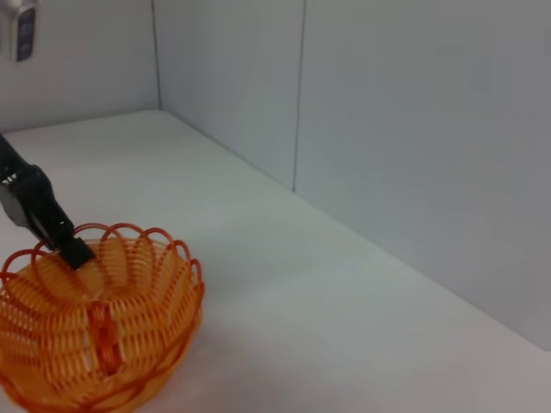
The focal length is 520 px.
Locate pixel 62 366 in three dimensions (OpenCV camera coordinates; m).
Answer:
(-0.147, 0.107, 0.354)

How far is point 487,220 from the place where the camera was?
432 mm

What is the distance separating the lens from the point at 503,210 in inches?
16.43

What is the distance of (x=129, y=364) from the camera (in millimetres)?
360

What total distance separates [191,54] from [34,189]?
0.47 m

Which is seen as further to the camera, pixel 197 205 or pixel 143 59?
pixel 143 59

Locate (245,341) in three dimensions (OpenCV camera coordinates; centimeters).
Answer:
(-2.8, 10.7, 41.7)

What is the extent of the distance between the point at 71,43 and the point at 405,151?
1.853 ft

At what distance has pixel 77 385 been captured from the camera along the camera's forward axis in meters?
0.34

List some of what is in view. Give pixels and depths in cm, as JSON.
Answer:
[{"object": "grey wall", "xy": [413, 129], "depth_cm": 46.7}]

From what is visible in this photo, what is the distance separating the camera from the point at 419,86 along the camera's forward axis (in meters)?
0.45

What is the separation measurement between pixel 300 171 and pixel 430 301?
0.751 ft

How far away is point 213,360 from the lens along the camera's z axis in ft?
1.31

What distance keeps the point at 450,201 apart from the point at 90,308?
0.31 m

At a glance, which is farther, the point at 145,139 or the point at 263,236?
the point at 145,139

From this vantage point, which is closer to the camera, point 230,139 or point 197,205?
point 197,205

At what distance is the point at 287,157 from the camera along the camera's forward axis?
64.1 centimetres

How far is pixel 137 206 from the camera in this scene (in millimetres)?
605
